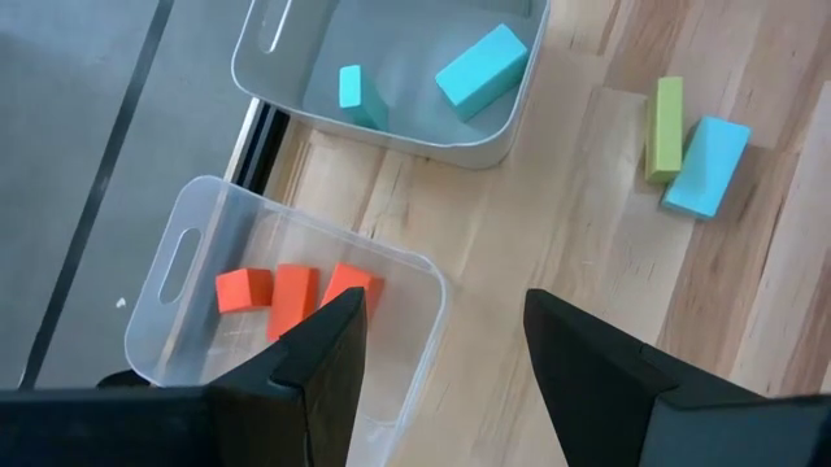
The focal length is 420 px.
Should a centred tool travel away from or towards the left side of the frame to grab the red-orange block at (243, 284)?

towards

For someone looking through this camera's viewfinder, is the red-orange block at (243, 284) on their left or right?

left

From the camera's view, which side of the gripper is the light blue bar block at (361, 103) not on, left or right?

right

